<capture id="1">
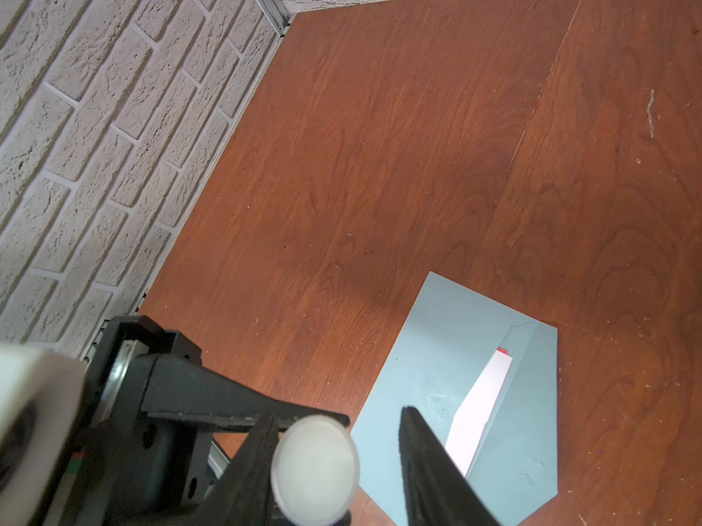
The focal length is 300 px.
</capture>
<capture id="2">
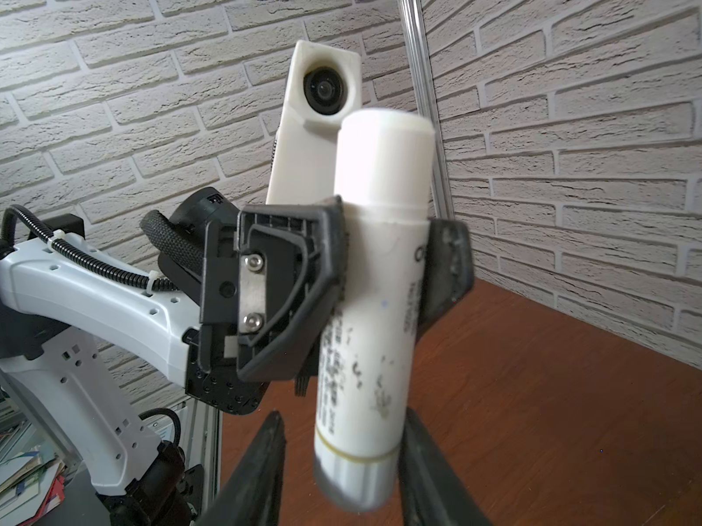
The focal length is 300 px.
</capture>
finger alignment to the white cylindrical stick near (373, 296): Right: 9 mm, up: 51 mm.
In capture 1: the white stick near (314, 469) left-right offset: Left: 6 mm.
